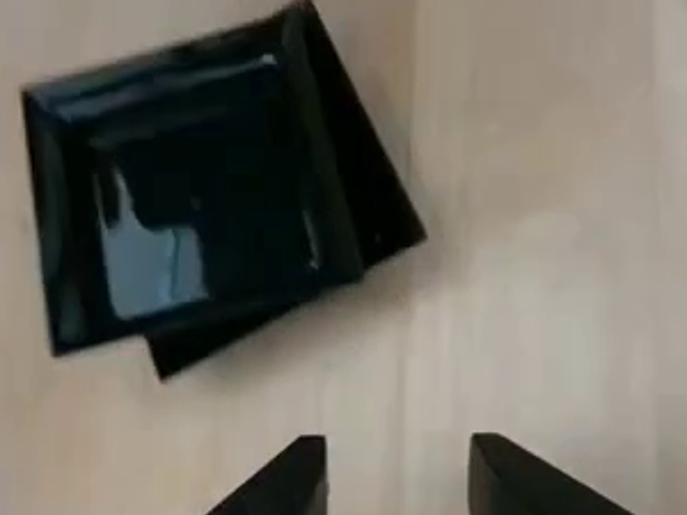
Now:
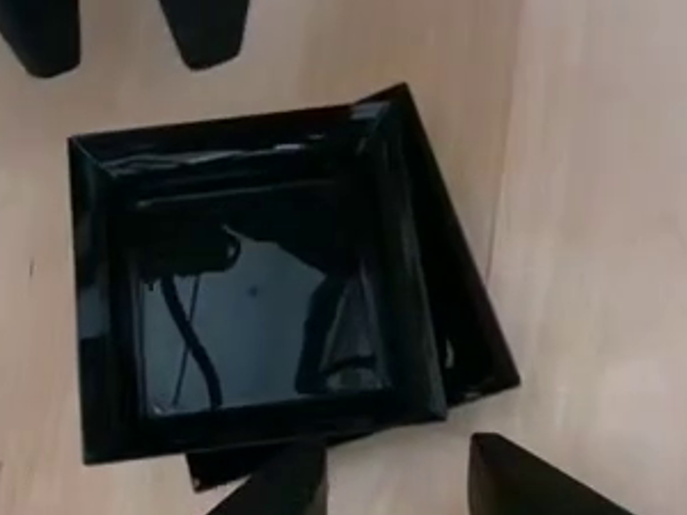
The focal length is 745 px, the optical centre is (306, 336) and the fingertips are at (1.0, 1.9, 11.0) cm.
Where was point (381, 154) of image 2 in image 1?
[292, 66]
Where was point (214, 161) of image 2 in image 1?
[152, 91]
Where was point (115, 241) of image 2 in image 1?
[74, 175]
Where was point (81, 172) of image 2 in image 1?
[33, 121]
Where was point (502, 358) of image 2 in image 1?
[413, 223]
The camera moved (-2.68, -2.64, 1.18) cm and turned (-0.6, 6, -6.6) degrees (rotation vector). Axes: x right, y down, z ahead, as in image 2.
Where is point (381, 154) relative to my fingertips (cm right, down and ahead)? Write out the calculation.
Match in image 1: (292, 66)
Lens distortion: small
With the camera's turn undone = (292, 66) rotated by (0.6, -6, 6.6) degrees = (245, 51)
Shift in x = 245 - 381 = -136 px
Pixels from centre = 245 - 306 = -61 px
Depth = (focal length × move right - pixels from centre × move ahead) / shift = (745 × (-2.68) - (-61) × 1.18) / (-136) = (-1996.6 - (-71.98)) / (-136) = -1924.62 / (-136) = 14.2 cm
Right of the camera = (x - centre x) × depth / focal length = (381 - 306) × 14.2 / 745 = 1.4 cm
Down from the camera = (y - centre y) × depth / focal length = (154 - 336) × 14.2 / 745 = -3.5 cm
Offset = (right, down, depth) - fingertips = (1.4, -3.5, 14.2) - (1.0, 1.9, 11.0) = (0.4, -5.4, 3.2) cm
Between the fingers? no
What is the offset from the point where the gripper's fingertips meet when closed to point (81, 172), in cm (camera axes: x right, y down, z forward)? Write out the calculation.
Match in image 1: (33, 121)
Lens distortion: small
With the camera's turn undone = (33, 121) rotated by (0.6, -6, 6.6) degrees = (-31, 67)
Shift in x = -31 - 81 = -112 px
Pixels from centre = -31 - 306 = -337 px
Depth = (focal length × move right - pixels from centre × move ahead) / shift = (745 × (-2.68) - (-337) × 1.18) / (-112) = (-1996.6 - (-397.66)) / (-112) = -1598.94 / (-112) = 14.3 cm
Right of the camera = (x - centre x) × depth / focal length = (81 - 306) × 14.3 / 745 = -4.3 cm
Down from the camera = (y - centre y) × depth / focal length = (172 - 336) × 14.3 / 745 = -3.1 cm
Offset = (right, down, depth) - fingertips = (-4.3, -3.1, 14.3) - (1.0, 1.9, 11.0) = (-5.3, -5.0, 3.3) cm
Between the fingers? no
